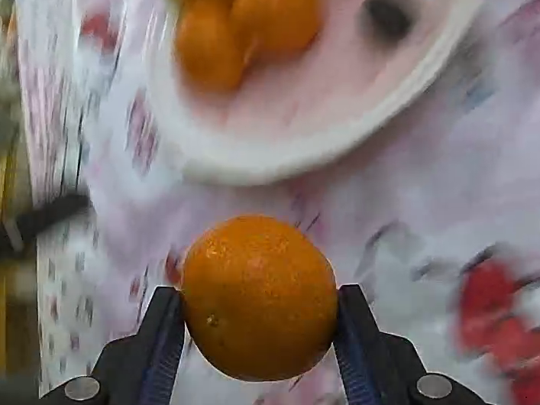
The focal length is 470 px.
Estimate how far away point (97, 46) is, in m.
0.309
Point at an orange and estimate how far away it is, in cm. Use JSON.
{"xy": [257, 283], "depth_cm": 10.5}
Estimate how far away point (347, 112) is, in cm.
19.4
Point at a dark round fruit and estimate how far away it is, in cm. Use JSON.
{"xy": [389, 17], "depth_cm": 18.1}
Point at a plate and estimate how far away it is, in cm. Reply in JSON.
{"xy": [299, 115], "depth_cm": 21.4}
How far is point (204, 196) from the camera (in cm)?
24.0
